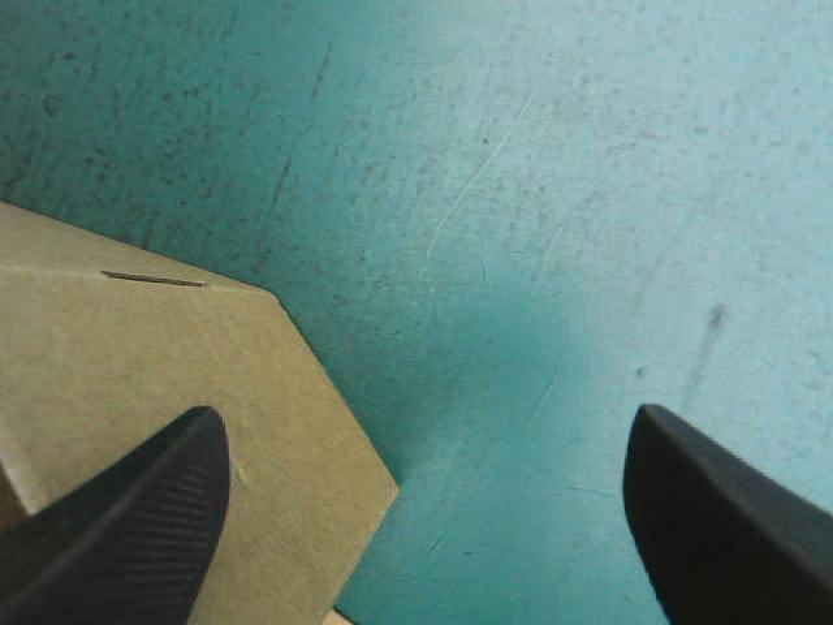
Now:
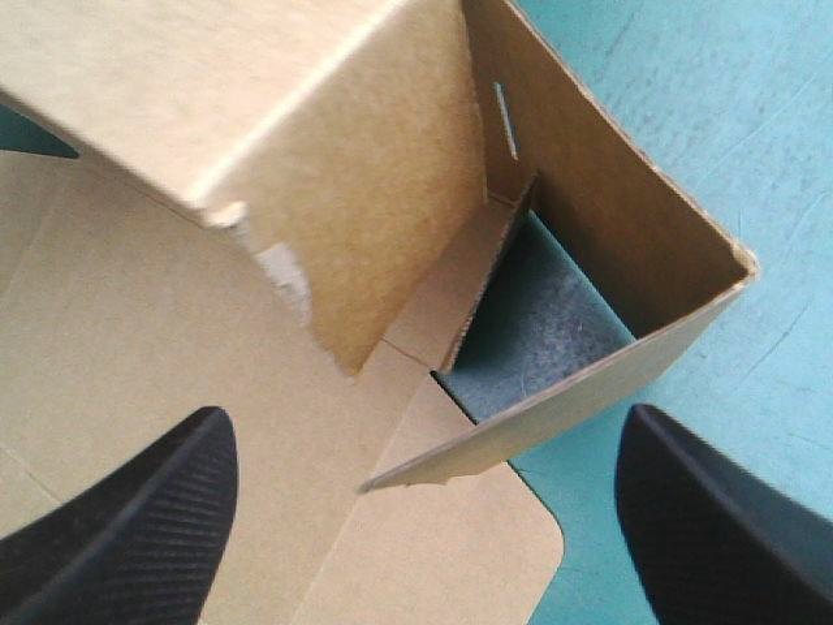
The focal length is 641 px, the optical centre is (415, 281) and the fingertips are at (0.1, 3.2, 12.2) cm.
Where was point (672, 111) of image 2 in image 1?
[394, 154]
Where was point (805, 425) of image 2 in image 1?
[583, 475]
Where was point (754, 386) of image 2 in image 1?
[528, 445]
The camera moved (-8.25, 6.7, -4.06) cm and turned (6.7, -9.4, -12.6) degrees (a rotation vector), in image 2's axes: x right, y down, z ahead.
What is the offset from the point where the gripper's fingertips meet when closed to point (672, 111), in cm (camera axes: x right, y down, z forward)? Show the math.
In image 1: (394, 154)
Lens distortion: small
Corrected for the turn = (394, 154) rotated by (-6.7, 9.4, 12.6) degrees = (518, 239)
Shift in x = 518 - 672 = -154 px
Pixels from centre = 518 - 415 = 103 px
Depth = (focal length · move right - pixels from centre · move ahead) / shift = (641 · (-8.25) - 103 · (-4.06)) / (-154) = (-5288.25 - (-418.18)) / (-154) = -4870.07 / (-154) = 31.6 cm
Right of the camera ≈ 12.5 cm
Down from the camera ≈ -8.3 cm
From the fingertips = (right, down, depth) - fingertips = (12.5, -8.3, 31.6) - (0.1, 3.2, 12.2) = (12.4, -11.5, 19.4) cm
Would closing now pinch that exact spot? no
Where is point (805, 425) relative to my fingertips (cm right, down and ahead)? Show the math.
In image 1: (583, 475)
Lens distortion: small
Corrected for the turn = (583, 475) rotated by (-6.7, 9.4, 12.6) degrees = (651, 622)
Shift in y = 622 - 425 = 197 px
Pixels from centre = 622 - 281 = 341 px
Depth = (focal length · move down - pixels from centre · move ahead) / shift = (641 · 6.7 - 341 · (-4.06)) / 197 = (4294.7 - (-1384.46)) / 197 = 5679.16 / 197 = 28.8 cm
Right of the camera ≈ 17.3 cm
Down from the camera ≈ 6.4 cm
From the fingertips = (right, down, depth) - fingertips = (17.3, 6.4, 28.8) - (0.1, 3.2, 12.2) = (17.2, 3.2, 16.6) cm
Would closing now pinch that exact spot? no
